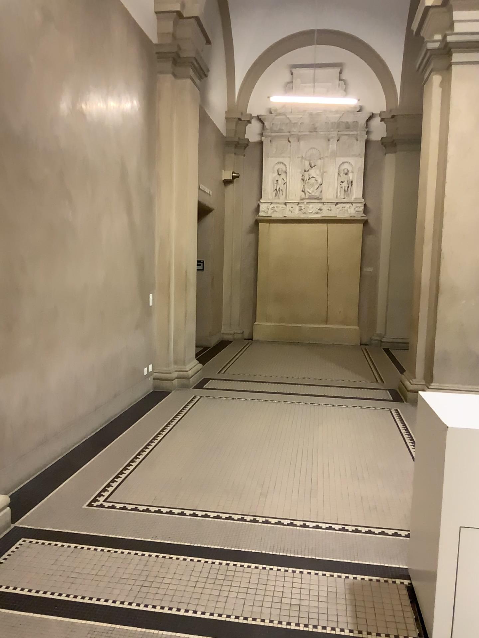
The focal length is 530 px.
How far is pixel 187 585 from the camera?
265cm

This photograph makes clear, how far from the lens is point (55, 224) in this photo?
163 inches

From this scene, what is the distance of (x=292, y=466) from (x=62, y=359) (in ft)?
6.73

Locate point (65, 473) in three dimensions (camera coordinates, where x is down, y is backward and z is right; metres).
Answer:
(1.20, -3.96, -1.29)

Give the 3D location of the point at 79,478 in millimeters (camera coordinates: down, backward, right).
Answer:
(1220, -3891, -1162)

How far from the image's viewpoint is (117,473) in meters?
4.01

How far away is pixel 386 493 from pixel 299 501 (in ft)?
2.12

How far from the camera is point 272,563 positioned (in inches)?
112

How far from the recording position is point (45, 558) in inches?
113

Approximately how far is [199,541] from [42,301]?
209cm

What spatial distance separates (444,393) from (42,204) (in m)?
3.04

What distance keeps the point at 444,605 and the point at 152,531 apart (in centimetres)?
168

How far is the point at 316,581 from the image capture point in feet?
8.90

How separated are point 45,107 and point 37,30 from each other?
0.52 metres

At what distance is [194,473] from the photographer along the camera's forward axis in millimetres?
4059

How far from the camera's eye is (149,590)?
2.61 metres

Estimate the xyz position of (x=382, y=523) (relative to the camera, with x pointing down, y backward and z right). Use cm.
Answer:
(132, -333, 90)

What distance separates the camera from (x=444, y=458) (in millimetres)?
2150
